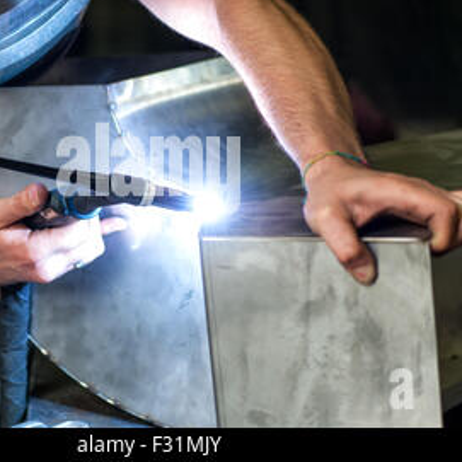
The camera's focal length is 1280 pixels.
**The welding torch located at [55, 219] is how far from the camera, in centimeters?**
111.7 centimeters

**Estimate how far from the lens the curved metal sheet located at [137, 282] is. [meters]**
1.135 meters

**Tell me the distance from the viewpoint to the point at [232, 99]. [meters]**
1.282 meters

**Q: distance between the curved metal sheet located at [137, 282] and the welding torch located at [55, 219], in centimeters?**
9.3 centimeters

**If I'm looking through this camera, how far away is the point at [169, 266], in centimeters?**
111.6 centimeters

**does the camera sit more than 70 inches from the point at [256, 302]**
no

